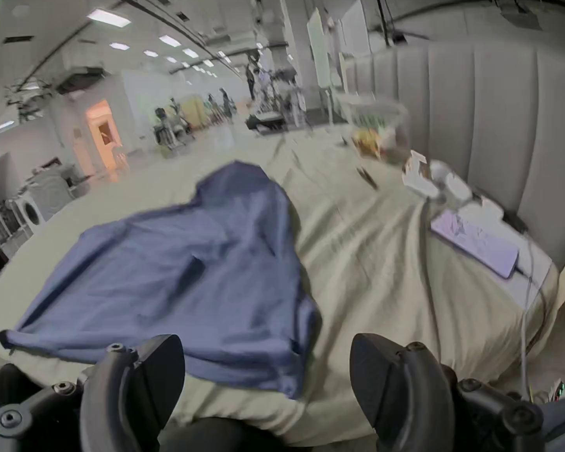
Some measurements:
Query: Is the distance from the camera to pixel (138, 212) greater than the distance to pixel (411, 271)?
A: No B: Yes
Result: B
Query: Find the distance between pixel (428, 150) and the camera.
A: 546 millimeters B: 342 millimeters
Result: A
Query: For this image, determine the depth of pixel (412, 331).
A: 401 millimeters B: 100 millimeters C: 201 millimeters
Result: C
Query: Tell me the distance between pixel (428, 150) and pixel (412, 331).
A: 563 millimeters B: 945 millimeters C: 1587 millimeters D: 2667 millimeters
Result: A
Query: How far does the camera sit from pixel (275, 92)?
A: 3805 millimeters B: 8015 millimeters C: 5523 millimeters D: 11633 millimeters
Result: A
